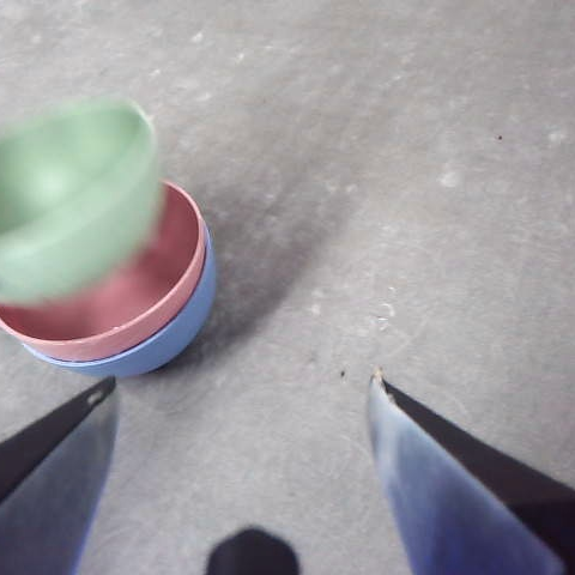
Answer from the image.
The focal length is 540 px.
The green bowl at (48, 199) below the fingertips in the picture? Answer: No.
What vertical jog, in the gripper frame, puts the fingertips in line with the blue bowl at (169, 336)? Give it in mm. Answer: The gripper should go 78 millimeters down.
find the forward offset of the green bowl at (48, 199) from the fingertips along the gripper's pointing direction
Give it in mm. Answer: Roughly 259 millimeters ahead of the tips.
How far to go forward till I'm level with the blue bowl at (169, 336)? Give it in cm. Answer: 19 centimeters or so.
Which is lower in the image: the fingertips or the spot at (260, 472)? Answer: In the image, the spot at (260, 472) appears lower than the fingertips.
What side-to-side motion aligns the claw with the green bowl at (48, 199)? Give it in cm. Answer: I'd say 14 centimeters left.
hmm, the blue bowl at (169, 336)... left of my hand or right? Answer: It's left for the blue bowl at (169, 336).
